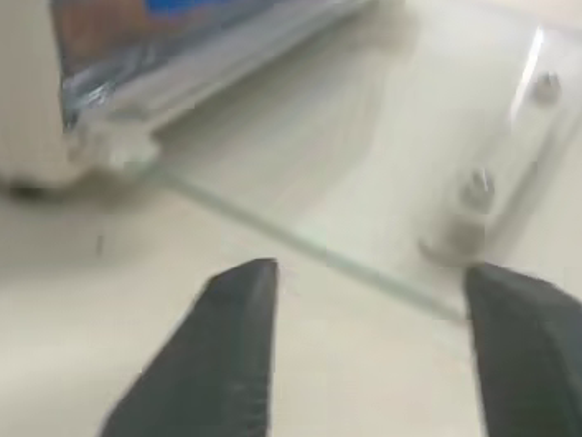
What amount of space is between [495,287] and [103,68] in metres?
0.190

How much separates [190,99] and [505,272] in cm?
17.8

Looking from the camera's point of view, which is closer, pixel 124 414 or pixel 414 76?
pixel 124 414

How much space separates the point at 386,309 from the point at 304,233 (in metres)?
0.045

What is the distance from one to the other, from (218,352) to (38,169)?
0.591ft

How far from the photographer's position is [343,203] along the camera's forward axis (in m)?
0.253

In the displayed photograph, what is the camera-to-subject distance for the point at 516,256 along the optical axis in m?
0.233

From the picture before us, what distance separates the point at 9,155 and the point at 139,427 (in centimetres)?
19.3

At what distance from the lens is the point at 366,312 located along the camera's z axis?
0.689 feet

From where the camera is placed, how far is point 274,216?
0.804 feet

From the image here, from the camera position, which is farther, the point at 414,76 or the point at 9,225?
the point at 414,76

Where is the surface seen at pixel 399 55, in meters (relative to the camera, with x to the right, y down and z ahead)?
(0.060, -0.090, 0.360)

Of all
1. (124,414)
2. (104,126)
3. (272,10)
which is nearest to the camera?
(124,414)

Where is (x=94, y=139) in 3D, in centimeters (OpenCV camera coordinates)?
(-6.6, -2.7, 22.4)

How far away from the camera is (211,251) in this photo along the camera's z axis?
0.229 m

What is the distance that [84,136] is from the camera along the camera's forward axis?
225 millimetres

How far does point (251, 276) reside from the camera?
0.085 metres

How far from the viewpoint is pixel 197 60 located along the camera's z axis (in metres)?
0.264

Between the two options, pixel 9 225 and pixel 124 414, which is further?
pixel 9 225

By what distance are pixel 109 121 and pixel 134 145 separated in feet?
0.040

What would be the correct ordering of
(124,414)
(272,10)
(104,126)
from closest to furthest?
(124,414), (104,126), (272,10)

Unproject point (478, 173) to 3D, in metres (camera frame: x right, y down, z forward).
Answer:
(0.079, -0.019, 0.270)

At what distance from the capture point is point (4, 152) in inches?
9.13
